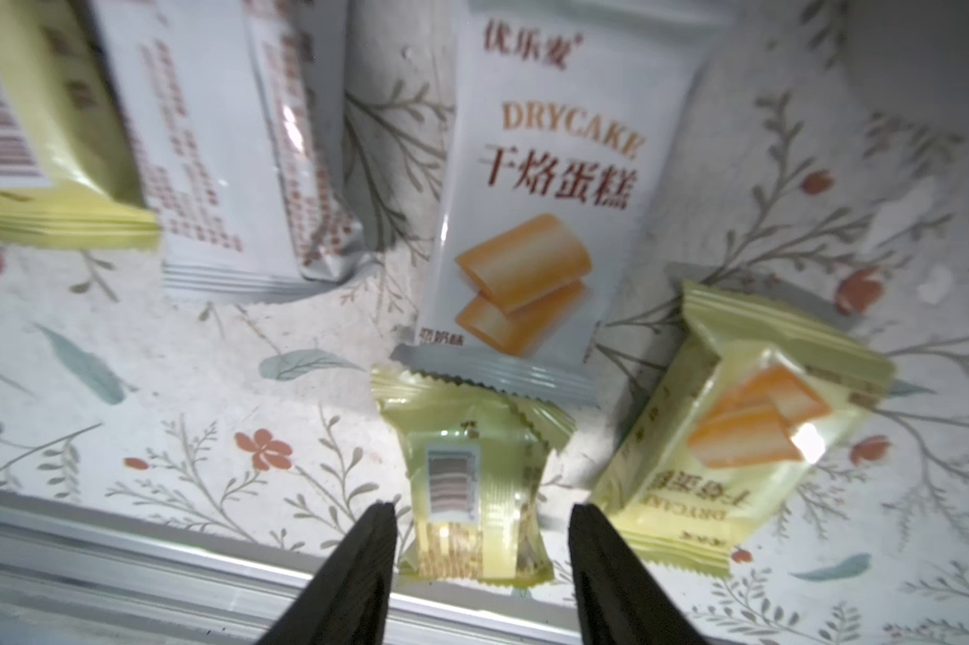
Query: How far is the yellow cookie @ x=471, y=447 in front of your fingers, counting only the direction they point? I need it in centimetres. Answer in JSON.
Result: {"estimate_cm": 0.7}
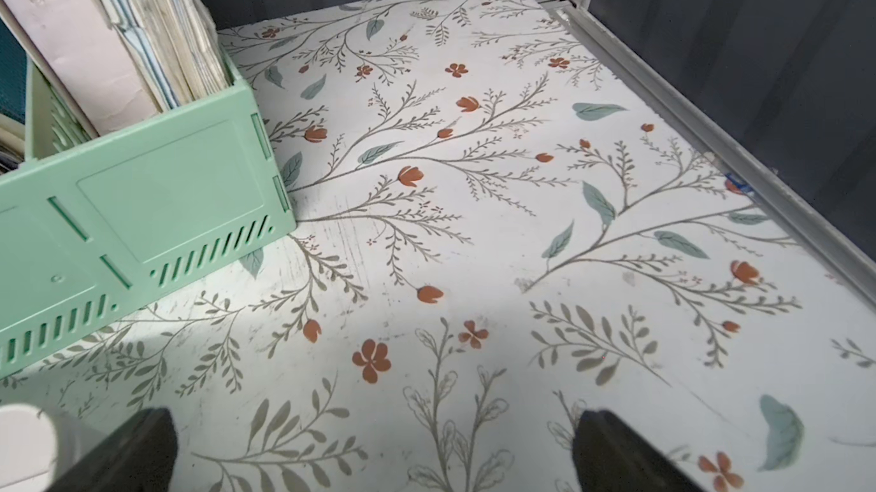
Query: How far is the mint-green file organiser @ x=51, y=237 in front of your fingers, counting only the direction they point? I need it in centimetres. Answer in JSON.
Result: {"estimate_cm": 8.3}
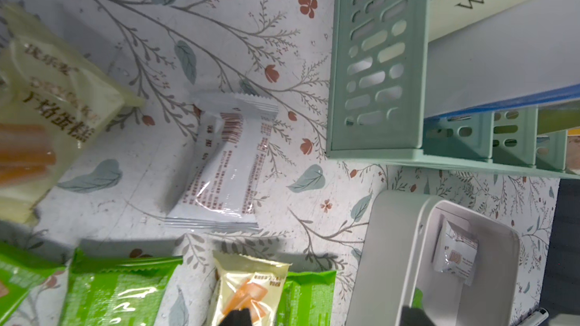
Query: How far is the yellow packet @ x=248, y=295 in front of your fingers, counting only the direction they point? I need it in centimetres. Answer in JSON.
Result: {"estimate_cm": 5.6}
